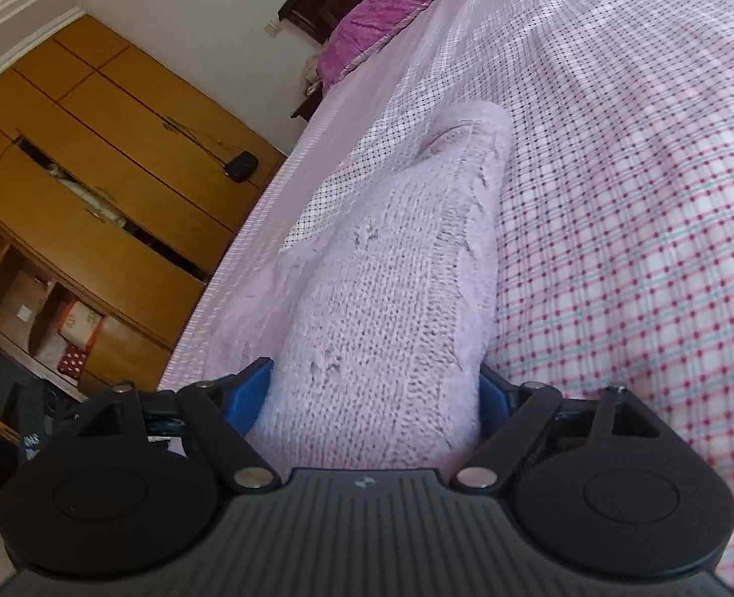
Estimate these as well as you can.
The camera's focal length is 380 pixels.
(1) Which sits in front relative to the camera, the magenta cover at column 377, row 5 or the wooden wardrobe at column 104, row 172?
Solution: the magenta cover
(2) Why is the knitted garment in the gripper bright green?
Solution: It isn't green; it is a pale pinkish lilac.
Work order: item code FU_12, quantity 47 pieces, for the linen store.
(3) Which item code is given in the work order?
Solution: FU_12
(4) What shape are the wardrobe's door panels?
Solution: They are rectangular.
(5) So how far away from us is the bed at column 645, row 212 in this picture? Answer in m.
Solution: about 0.11 metres
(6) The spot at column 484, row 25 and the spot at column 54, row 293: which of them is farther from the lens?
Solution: the spot at column 54, row 293
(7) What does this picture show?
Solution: A black gripper is holding a pale pinkish knitted garment over a bed with a checked sheet, with a wooden wardrobe in the background.
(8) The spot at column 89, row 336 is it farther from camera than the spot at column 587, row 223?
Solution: yes
